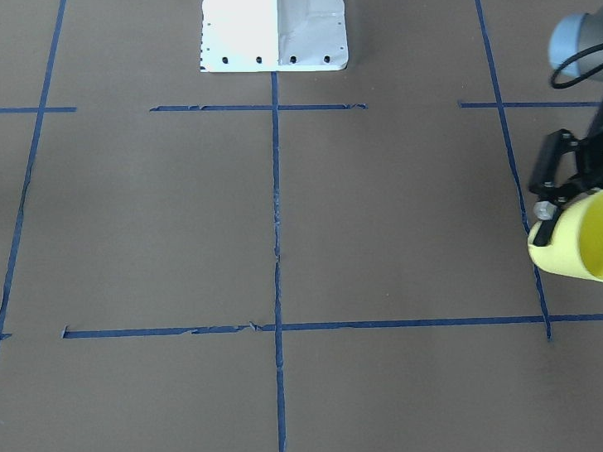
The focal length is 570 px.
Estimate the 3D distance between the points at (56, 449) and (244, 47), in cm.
72.2
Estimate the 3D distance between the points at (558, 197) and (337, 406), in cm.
41.8
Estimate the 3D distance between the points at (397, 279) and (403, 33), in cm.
50.0
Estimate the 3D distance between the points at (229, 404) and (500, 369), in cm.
38.8
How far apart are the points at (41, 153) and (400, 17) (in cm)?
69.6
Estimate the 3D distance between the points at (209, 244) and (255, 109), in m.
0.267
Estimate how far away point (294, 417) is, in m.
0.781
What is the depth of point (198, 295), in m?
0.848
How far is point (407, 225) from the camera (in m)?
0.914
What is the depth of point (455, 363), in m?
0.823
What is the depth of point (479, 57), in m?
1.065
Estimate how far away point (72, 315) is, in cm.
83.0
